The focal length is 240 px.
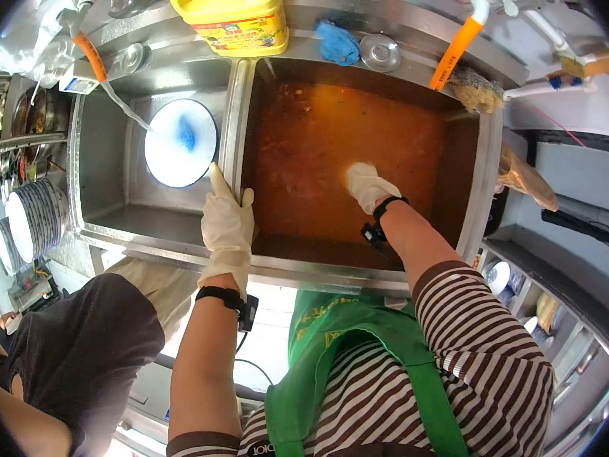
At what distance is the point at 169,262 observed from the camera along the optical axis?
493 millimetres

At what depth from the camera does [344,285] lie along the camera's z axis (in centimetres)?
49.1

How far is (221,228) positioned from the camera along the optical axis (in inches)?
16.84

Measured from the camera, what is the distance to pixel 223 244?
0.42 metres

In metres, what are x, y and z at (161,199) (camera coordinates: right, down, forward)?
(-0.485, -0.098, 0.688)

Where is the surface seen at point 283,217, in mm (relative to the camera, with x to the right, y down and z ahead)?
(-53, -27, 583)

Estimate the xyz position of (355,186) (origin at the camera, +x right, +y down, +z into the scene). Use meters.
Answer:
(0.127, -0.106, 0.576)

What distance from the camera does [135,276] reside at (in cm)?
44.7

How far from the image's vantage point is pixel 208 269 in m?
0.38

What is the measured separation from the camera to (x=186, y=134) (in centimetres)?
54.6

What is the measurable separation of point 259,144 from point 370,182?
0.962ft

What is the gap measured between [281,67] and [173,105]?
1.042ft

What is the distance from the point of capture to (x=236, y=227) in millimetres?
420

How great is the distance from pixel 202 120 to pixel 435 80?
552 mm

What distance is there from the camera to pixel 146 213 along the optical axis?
69.0 centimetres
